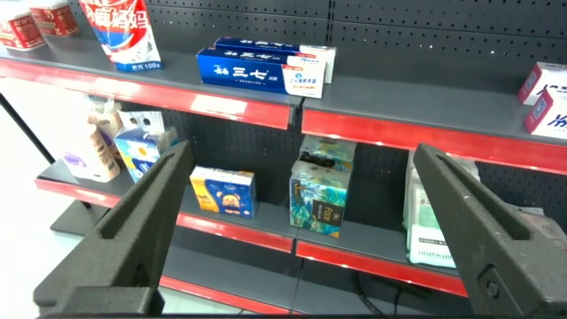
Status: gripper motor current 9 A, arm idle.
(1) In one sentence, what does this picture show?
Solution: A gripper reaches toward dark store shelves with red front edges, stocked with boxed and bagged goods.
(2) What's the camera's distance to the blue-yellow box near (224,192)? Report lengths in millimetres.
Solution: Measured from the camera, the blue-yellow box near (224,192) is 743 mm away.
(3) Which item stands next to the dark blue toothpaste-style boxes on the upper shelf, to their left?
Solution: A red, white and blue bag
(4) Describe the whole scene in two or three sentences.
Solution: Dark shelving with a perforated back panel and red front edges holds a scattering of packaged products, including boxes, a bag and tubs. Two dark gripper fingers reach in from the lower left and lower right. The floor at the left looks very bright.
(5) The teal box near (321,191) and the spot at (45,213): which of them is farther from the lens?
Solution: Seen from the camera, of the teal box near (321,191) and the spot at (45,213) the further one is the spot at (45,213).
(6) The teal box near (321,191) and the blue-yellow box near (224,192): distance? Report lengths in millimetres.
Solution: The distance from the teal box near (321,191) to the blue-yellow box near (224,192) is 250 mm.
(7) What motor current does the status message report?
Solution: 9 A
